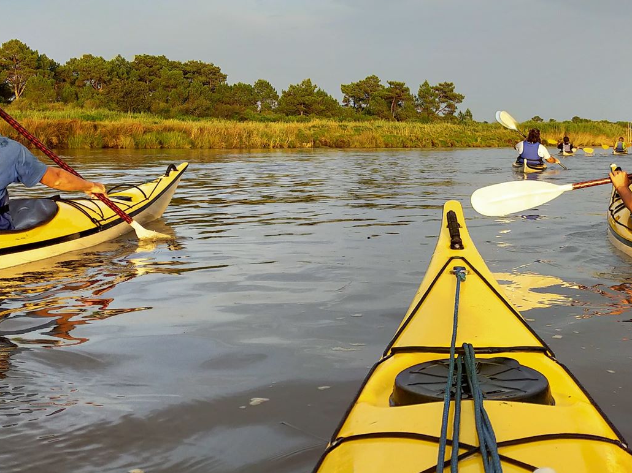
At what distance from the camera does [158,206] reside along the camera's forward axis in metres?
8.80

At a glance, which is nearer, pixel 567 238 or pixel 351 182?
pixel 567 238

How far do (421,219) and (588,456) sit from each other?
7.29 metres

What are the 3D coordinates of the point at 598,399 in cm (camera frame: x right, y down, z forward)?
(126, 72, 303)

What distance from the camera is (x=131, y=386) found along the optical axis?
3.39 meters

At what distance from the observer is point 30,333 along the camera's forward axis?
4272mm

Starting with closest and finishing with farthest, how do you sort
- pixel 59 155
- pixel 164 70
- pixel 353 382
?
1. pixel 353 382
2. pixel 59 155
3. pixel 164 70

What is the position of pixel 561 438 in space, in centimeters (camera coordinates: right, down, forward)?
(63, 52, 176)

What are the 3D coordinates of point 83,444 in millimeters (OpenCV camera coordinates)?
(-878, 791, 2793)

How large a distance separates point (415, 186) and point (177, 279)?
8.66m

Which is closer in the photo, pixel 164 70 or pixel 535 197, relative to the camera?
pixel 535 197

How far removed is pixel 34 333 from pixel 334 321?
5.81 ft

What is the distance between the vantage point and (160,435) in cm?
286

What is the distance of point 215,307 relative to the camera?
4815mm

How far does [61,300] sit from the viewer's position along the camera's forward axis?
16.7 feet

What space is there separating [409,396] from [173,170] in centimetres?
728

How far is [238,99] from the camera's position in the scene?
61.5 m

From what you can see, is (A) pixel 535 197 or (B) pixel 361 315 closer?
(B) pixel 361 315

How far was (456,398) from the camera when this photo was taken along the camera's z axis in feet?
6.09

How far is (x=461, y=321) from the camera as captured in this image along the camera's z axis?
2.80 meters

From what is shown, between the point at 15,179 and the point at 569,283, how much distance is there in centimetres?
447

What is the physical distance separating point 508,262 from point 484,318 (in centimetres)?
354

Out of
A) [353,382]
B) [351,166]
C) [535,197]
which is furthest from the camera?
[351,166]
